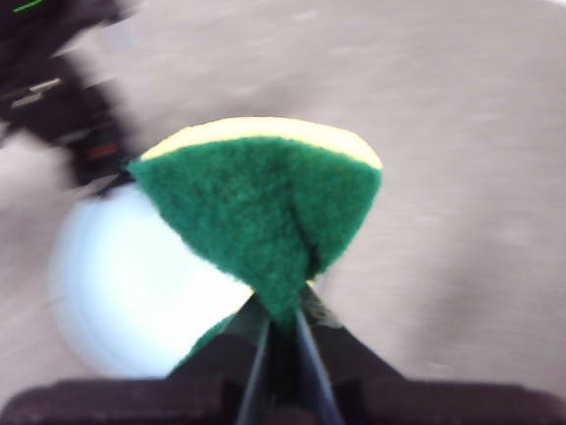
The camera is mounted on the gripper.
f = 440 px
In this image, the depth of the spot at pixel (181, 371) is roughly 8 centimeters.
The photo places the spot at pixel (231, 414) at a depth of 7 centimeters.
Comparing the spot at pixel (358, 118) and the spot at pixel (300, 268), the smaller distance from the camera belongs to the spot at pixel (300, 268).
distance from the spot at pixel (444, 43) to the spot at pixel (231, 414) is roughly 55 centimeters
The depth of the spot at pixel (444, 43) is 52 centimeters.
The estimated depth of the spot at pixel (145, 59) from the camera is 54 centimeters.
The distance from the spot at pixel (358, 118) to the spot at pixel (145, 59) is 27 centimeters.
